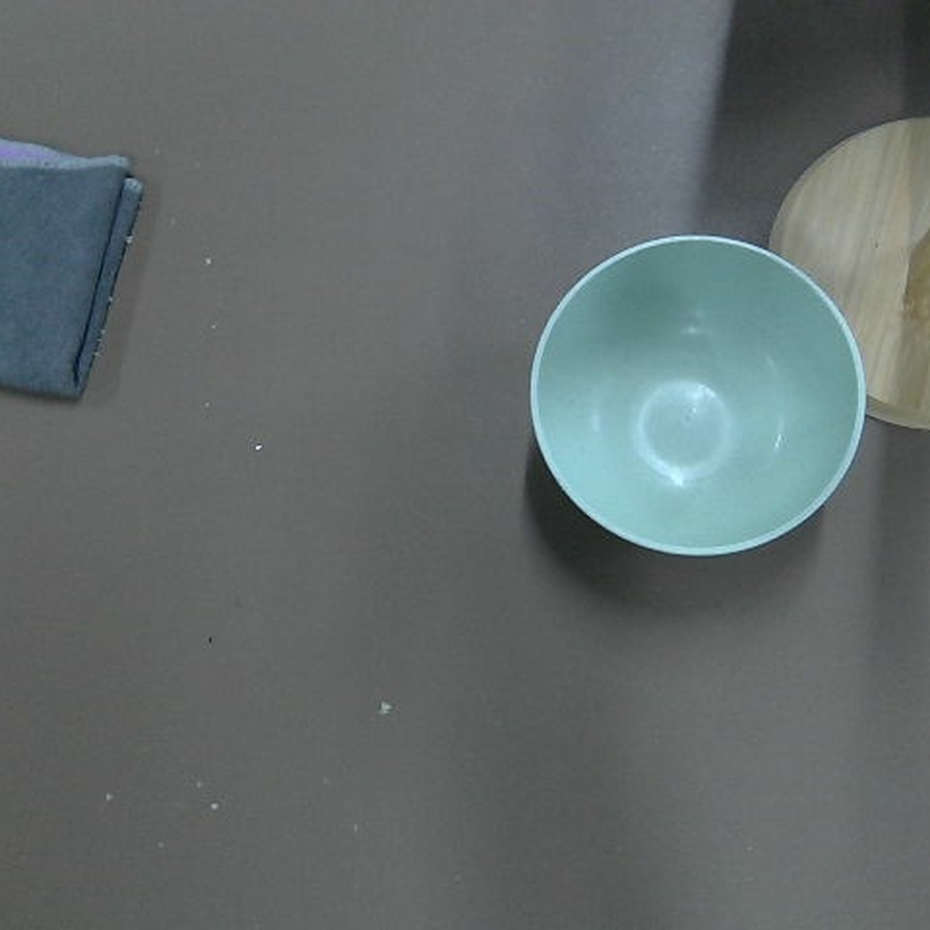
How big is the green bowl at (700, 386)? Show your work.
Actual size ≈ 13.3 cm
Edge pixels: (582, 279), (812, 510)
Apparent size = √((812 - 582)² + (510 - 279)²) = 326 px
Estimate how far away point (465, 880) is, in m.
0.388
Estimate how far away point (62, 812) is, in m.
0.408
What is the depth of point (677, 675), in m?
0.397
